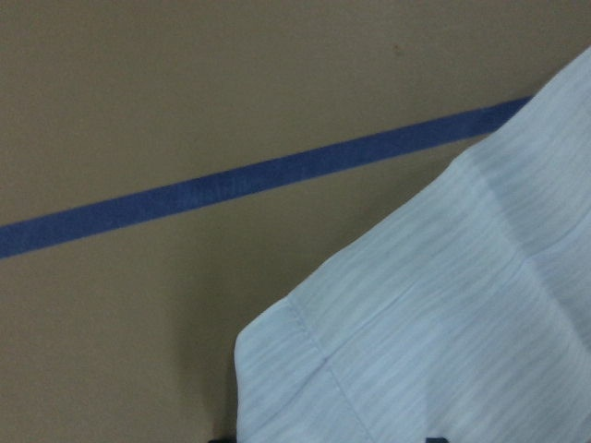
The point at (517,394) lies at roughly 6.4 in from the camera.
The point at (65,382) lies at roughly 5.5 in from the camera.
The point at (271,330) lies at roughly 5.8 in from the camera.
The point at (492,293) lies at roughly 6.4 in from the camera.
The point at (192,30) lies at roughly 5.7 in from the camera.
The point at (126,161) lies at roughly 5.6 in from the camera.
